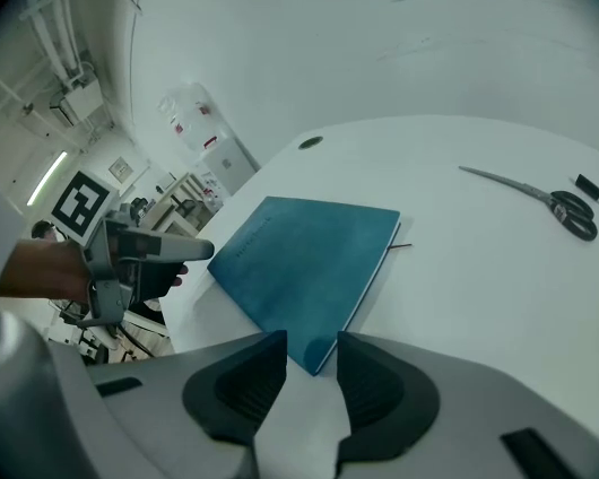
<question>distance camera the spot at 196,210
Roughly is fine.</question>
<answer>~314 centimetres.</answer>
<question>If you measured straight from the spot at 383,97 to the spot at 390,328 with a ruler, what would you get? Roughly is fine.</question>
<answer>~66 centimetres.</answer>
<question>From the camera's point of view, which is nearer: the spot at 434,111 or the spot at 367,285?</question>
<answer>The spot at 367,285.</answer>
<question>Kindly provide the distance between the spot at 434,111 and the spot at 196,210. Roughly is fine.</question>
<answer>~372 centimetres.</answer>
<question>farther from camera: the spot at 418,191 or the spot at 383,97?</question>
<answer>The spot at 383,97.</answer>
